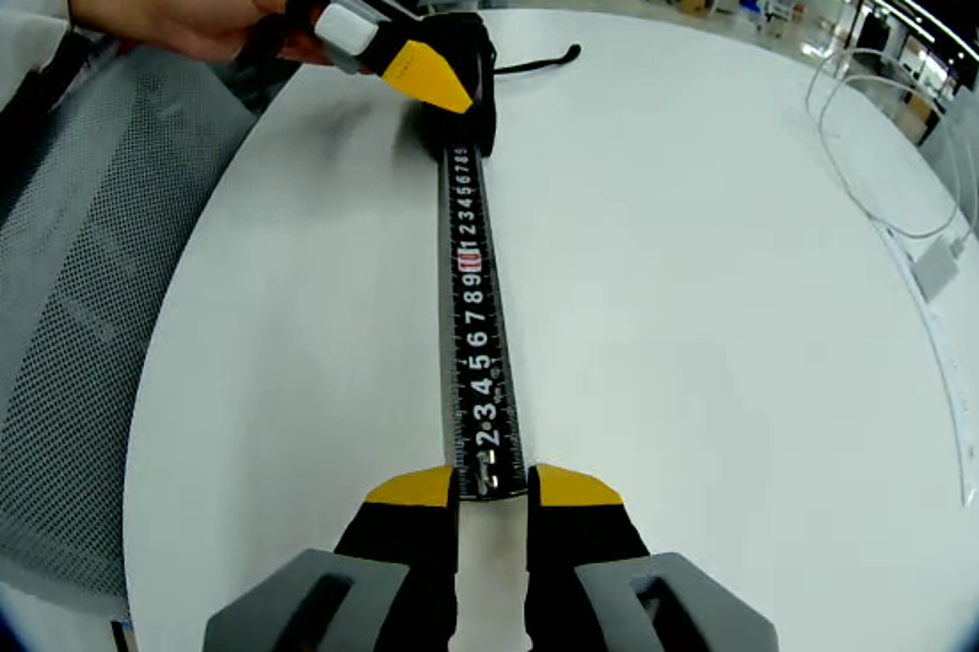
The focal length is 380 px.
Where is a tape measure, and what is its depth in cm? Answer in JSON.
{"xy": [484, 413], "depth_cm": 12.2}
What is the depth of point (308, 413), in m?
0.139
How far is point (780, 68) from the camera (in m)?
0.415
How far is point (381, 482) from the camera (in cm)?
12.5
